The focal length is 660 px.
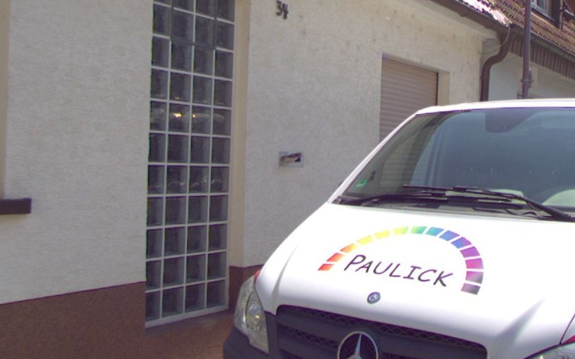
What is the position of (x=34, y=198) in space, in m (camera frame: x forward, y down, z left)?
(3.58, 0.09, 1.33)

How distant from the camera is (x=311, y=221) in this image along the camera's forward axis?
11.2ft

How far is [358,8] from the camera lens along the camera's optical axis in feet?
19.8

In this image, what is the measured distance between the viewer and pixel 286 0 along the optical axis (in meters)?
5.19

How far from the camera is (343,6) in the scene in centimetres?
582

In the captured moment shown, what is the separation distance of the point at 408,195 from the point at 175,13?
2.18m

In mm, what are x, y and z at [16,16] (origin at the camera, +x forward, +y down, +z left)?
(3520, -829, 1417)

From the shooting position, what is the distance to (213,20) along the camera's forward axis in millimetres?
4779

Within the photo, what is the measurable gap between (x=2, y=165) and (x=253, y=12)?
2.16 meters

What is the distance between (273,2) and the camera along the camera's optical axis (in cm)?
508

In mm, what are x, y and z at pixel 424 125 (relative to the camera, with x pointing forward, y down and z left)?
(4202, -331, -889)

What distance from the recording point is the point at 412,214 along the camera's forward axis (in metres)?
3.03

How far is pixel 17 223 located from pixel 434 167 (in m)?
2.70

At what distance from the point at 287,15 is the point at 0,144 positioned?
2418 mm

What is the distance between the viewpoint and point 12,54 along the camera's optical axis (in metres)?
3.50

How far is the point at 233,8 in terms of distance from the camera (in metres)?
4.94
